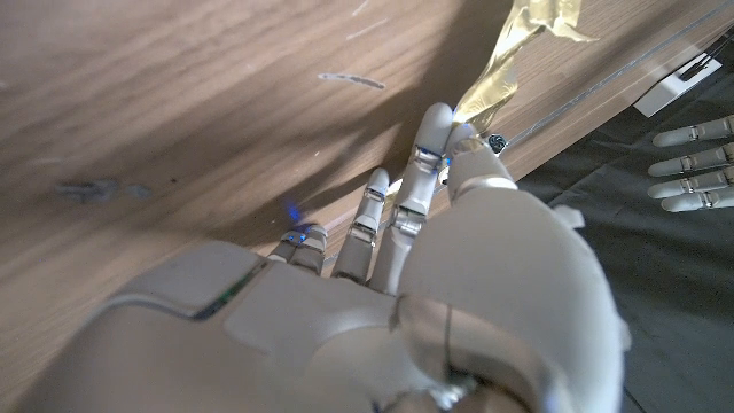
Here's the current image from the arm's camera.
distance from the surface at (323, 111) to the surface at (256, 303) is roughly 64 millimeters
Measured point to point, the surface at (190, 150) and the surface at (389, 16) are 71 millimeters apart.
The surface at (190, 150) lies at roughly 77 millimeters from the camera.
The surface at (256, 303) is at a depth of 58 millimeters.
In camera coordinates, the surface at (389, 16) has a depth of 79 millimeters.
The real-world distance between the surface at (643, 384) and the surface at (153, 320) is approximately 686 millimeters.
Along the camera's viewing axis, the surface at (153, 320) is 51 millimeters out.
